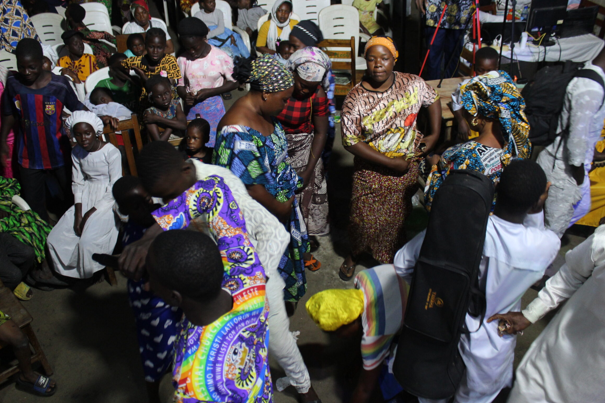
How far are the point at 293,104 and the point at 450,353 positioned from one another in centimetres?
207

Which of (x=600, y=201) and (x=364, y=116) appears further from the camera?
(x=600, y=201)

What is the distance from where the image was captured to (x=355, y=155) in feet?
10.3

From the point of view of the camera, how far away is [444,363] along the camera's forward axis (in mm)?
1767

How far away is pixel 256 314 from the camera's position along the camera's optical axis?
1402mm

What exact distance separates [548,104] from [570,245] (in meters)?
1.62

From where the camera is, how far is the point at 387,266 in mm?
1943

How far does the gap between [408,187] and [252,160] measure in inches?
53.7

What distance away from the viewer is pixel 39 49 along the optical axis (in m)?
3.60

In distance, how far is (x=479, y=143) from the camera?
243cm

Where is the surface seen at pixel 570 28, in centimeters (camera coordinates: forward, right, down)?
(560, 340, -219)

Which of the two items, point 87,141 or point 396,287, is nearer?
point 396,287

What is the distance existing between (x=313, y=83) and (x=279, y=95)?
815 millimetres

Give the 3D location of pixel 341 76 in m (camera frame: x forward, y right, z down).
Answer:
(6.51, 0.57, -1.86)

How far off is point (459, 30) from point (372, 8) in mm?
2133

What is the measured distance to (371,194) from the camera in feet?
10.3

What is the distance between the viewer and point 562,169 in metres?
2.88

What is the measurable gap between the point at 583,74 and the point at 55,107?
3.90 metres

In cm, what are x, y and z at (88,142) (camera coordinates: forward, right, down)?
(339, -168, -47)

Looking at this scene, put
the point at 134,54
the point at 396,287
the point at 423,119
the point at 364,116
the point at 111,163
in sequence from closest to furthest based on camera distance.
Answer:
the point at 396,287
the point at 364,116
the point at 111,163
the point at 423,119
the point at 134,54

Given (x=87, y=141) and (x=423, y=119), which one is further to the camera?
(x=423, y=119)

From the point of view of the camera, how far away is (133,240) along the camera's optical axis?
199 centimetres

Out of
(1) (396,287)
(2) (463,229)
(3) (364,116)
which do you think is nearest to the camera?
(2) (463,229)
